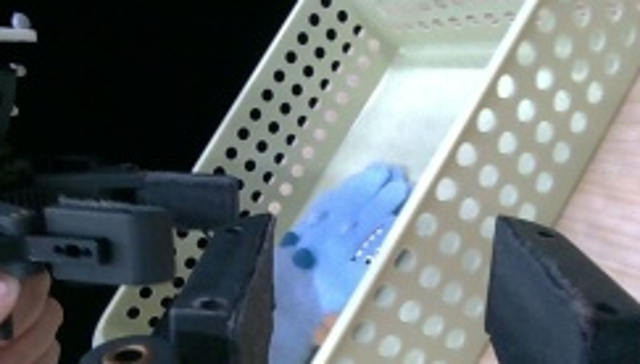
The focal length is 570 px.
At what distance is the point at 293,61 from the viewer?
0.388m

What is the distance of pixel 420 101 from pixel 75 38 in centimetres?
64.1

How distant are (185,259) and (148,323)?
0.048m

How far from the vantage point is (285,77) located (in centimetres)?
38.5

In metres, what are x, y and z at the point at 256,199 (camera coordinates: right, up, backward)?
(-0.044, -0.012, -0.399)

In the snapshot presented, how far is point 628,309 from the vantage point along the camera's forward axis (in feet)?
0.224

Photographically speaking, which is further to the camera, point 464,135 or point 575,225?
point 575,225

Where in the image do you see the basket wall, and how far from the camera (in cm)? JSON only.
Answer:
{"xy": [506, 138], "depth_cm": 22.5}

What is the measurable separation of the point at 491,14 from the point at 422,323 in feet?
0.631

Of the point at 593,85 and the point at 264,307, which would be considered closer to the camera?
the point at 264,307

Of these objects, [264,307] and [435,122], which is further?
[435,122]

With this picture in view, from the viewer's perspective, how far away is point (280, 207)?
401 mm

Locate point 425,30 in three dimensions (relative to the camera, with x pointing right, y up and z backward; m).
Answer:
(0.069, 0.098, -0.379)

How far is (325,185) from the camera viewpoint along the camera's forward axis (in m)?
0.404

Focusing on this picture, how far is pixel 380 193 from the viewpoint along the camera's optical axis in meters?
0.326

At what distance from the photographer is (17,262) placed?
0.610ft

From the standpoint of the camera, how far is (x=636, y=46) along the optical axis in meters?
0.252
